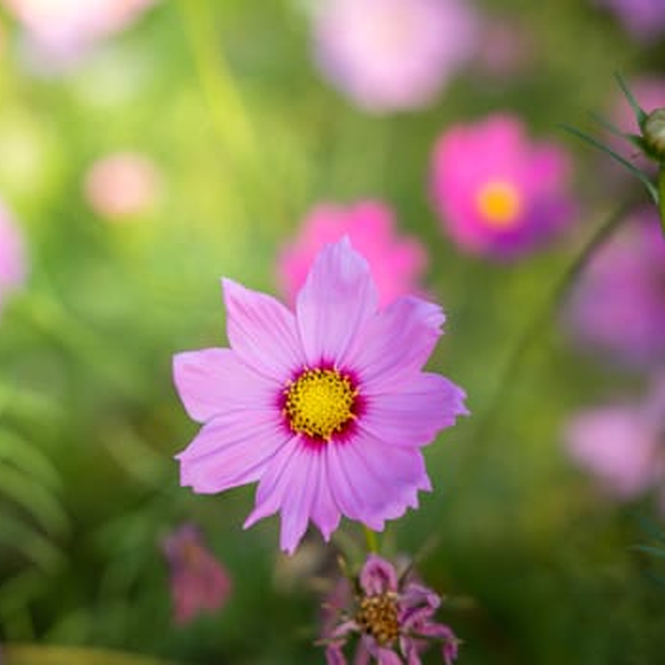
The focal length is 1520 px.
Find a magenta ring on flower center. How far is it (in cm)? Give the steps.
Pixel: (322, 403)
Opposite edges: (282, 407), (361, 399)
Span in pixels = √((361 - 282)² + (407 - 399)²) = 79 px
Physical span ≈ 1.9 cm
Distance from the camera = focal length · physical span / span in pixels = 1520 · 1.9 / 79 = 36.6 cm
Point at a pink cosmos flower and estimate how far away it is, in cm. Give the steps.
Pixel: (318, 401)
Opposite edges: (196, 489), (436, 306)
Span in pixels = √((436 - 196)² + (489 - 306)²) = 302 px
Physical span ≈ 6.9 cm
Distance from the camera = focal length · physical span / span in pixels = 1520 · 6.9 / 302 = 34.7 cm
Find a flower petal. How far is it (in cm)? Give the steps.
Pixel: (335, 304)
Opposite edges: (322, 363), (348, 240)
Span in pixels = √((348 - 322)² + (363 - 240)²) = 126 px
Physical span ≈ 2.9 cm
Distance from the camera = focal length · physical span / span in pixels = 1520 · 2.9 / 126 = 35.0 cm
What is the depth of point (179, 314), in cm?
68.0
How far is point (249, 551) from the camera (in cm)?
58.1
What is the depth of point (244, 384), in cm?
35.3
